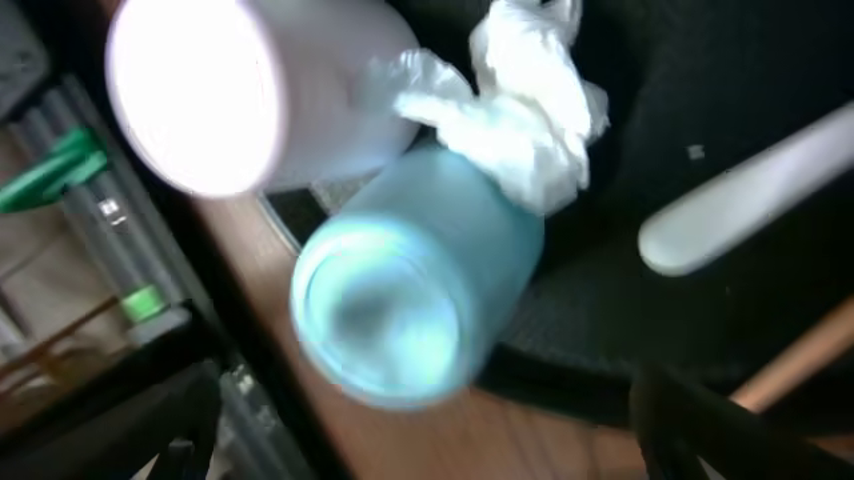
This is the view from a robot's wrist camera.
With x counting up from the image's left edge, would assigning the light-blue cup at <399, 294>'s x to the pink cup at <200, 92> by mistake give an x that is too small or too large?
Too large.
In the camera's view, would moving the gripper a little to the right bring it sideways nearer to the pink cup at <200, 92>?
No.
